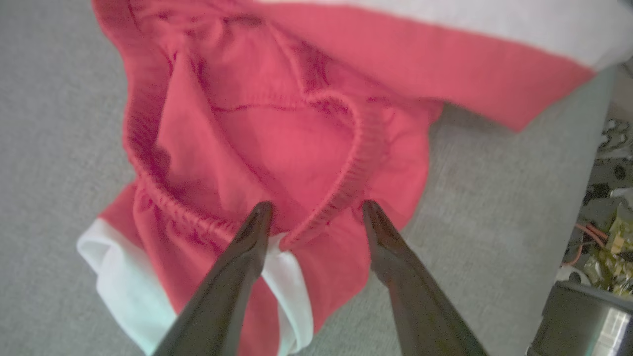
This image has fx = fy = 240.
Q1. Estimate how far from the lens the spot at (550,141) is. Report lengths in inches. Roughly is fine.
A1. Approx. 6 inches.

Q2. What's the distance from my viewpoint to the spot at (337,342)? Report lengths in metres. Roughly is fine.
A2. Approx. 0.14 metres.

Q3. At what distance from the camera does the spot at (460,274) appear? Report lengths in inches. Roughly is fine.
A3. Approx. 6 inches.

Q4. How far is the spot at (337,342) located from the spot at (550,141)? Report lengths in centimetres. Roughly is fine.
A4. Approx. 20 centimetres.

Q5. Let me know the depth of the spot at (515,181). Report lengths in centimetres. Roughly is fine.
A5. Approx. 15 centimetres.

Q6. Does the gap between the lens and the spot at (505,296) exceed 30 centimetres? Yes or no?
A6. No.

